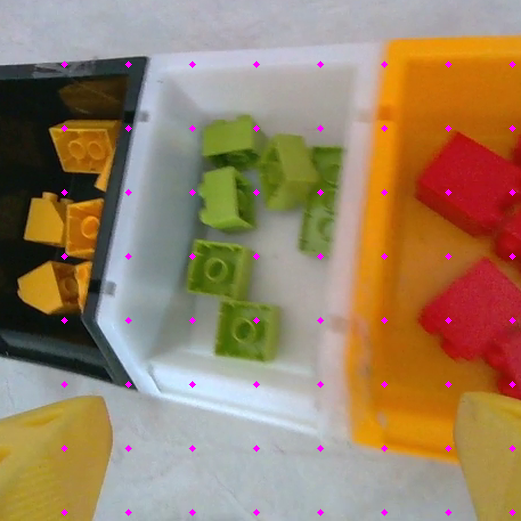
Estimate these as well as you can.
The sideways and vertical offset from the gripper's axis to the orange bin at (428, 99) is 7 cm right and 4 cm up.
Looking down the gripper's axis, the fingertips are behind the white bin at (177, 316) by 15 cm.
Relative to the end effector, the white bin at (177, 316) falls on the left.
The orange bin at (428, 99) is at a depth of 21 cm.
